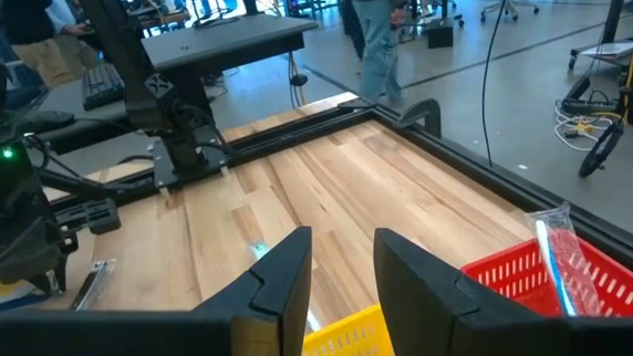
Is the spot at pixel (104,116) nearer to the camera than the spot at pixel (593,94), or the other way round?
spot at pixel (104,116)

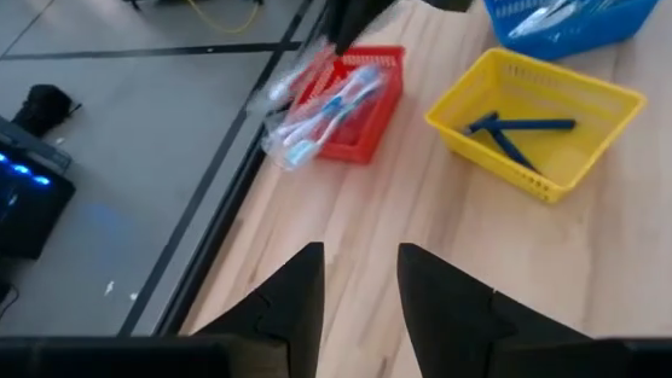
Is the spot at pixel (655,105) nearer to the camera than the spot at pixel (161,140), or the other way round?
spot at pixel (655,105)

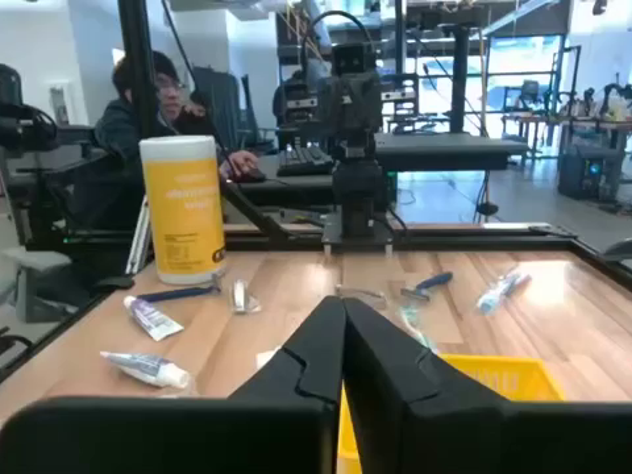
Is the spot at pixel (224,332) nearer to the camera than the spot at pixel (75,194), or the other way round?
spot at pixel (224,332)

